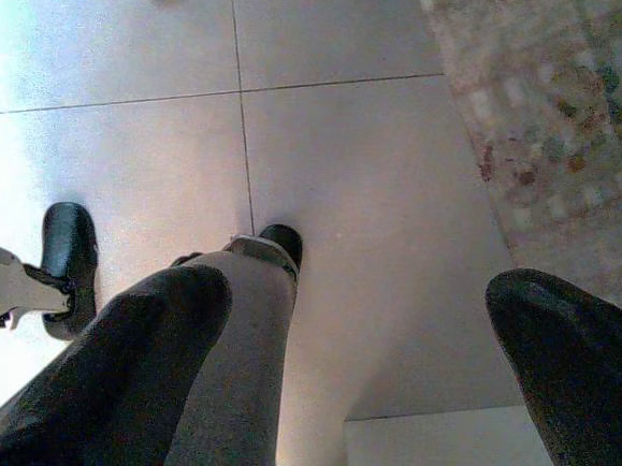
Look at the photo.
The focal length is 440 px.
1. Can you tell me whether point 167,399 or point 317,201 is closer to the camera? Answer in a sentence.
From the camera's viewpoint, the closer of point 167,399 and point 317,201 is point 167,399.
2. From the tiled floor @ 340,147, how far is point 500,132? Answer in millimetres. Answer in a sentence.
The segment joining the tiled floor @ 340,147 and point 500,132 has a length of 233 mm.
3. The tiled floor @ 340,147 closer than 1200 mm to the lens?
yes
